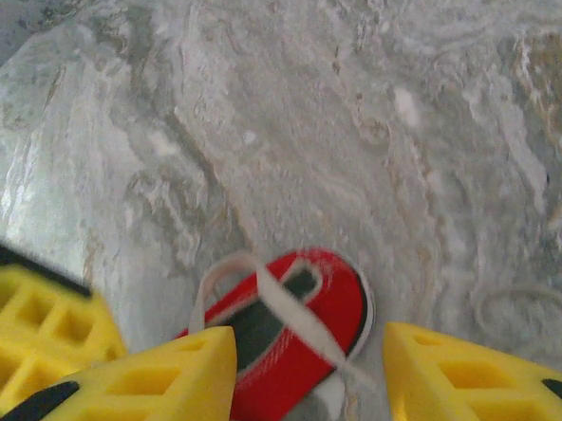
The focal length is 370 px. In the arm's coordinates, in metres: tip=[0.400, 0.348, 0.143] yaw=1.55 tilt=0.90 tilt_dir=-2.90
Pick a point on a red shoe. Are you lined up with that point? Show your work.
Red shoe: at (298, 327)
Where the gripper would land if it went straight down: (380, 354)
Gap right in the image ≈ -0.023 m
Gap up in the image ≈ 0.010 m
Image right, in the arm's axes = (cos(yaw), sin(yaw)) = (cos(1.55), sin(1.55)) = (0.021, 1.000)
Image up, in the arm's axes = (-sin(yaw), cos(yaw)) = (-1.000, 0.021)
Move = gap right * image right + gap up * image up = -0.023 * (0.021, 1.000) + 0.010 * (-1.000, 0.021) = (-0.010, -0.023) m
Target = tip + move = (0.400, 0.348) + (-0.010, -0.023) = (0.390, 0.325) m
Length of the move = sqrt((-0.010)^2 + (-0.023)^2) = 0.025 m
Lined up (within 0.02 m)? 0.025 >= 0.02, so no
